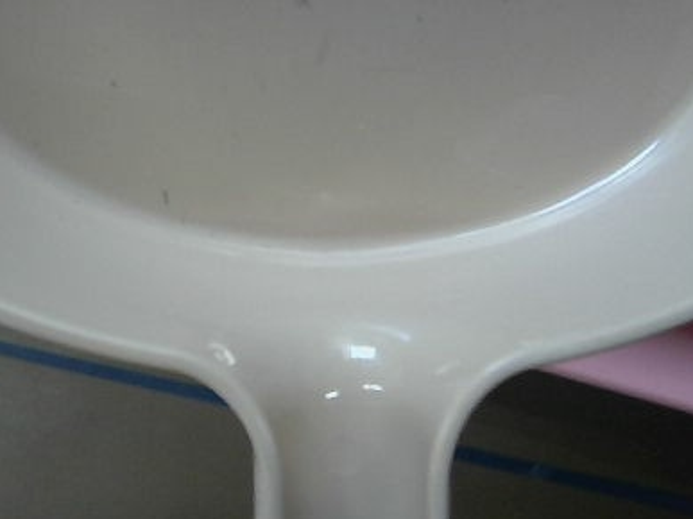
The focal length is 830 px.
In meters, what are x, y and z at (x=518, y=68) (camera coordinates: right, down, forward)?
(0.034, -0.038, 0.170)

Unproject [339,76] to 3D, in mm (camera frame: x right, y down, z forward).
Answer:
(-1, -37, 168)

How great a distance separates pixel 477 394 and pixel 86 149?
0.302 ft

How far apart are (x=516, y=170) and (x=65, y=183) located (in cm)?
9.3

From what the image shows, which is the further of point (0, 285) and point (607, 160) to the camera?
point (607, 160)

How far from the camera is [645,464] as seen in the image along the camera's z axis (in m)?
0.419

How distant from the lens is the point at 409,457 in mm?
130

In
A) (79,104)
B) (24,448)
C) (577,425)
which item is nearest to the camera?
(79,104)

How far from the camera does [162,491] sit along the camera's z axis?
1.577 feet

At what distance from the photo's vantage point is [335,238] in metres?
0.173

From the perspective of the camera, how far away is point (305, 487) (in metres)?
0.129

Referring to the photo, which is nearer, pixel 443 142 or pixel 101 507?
pixel 443 142

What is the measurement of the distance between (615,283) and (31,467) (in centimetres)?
43.2

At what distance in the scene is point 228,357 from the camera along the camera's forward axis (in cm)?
14.1

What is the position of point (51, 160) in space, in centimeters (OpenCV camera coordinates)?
(-6.1, -2.0, 16.7)

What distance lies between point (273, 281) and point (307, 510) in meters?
0.049

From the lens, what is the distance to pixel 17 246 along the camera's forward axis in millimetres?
149

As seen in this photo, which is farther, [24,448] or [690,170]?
[24,448]

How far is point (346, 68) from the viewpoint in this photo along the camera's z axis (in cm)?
16.7

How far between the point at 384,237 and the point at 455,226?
0.015m

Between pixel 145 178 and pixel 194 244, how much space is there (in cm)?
1.7

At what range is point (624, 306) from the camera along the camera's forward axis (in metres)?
0.148

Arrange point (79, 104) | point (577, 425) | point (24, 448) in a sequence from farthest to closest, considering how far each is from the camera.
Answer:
point (24, 448) → point (577, 425) → point (79, 104)
